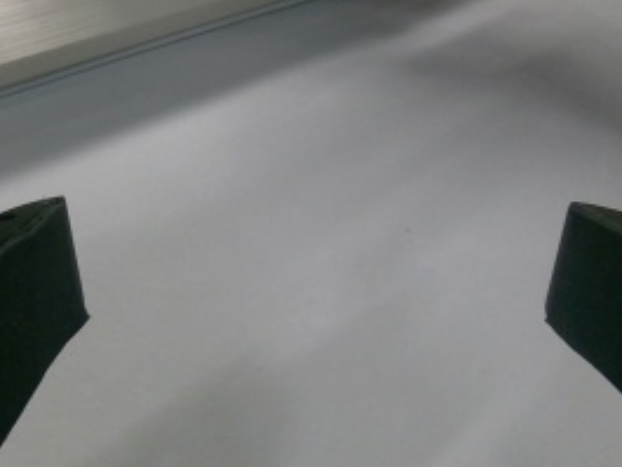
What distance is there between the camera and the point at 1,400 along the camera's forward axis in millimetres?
68

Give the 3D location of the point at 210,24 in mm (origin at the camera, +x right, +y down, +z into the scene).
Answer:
(-49, -101, 243)

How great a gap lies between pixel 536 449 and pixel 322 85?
16.6cm

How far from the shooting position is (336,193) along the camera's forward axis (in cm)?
19.2

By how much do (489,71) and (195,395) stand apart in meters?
0.213

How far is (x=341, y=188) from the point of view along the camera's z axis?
0.194 m

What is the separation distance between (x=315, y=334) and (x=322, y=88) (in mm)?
124

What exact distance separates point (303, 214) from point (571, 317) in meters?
0.107

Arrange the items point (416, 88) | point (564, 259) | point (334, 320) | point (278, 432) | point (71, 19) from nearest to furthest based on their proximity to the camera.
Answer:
point (564, 259), point (278, 432), point (334, 320), point (71, 19), point (416, 88)

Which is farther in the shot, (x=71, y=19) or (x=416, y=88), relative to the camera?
(x=416, y=88)

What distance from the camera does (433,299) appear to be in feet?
0.555

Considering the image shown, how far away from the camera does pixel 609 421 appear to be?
152 mm

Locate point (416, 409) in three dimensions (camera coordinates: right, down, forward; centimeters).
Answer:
(2.9, 4.9, 14.5)

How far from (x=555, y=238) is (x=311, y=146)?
99 millimetres

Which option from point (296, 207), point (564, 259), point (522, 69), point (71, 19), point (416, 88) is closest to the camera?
point (564, 259)

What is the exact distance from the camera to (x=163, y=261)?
0.162 m

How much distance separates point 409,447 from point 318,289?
0.175 feet

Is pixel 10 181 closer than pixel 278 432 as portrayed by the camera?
No

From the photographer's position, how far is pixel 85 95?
20.6 cm

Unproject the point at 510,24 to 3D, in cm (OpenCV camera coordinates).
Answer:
(11.3, -11.9, 29.5)

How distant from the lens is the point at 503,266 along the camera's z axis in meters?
0.183

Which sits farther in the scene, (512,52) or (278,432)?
(512,52)

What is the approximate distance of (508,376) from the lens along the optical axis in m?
0.156
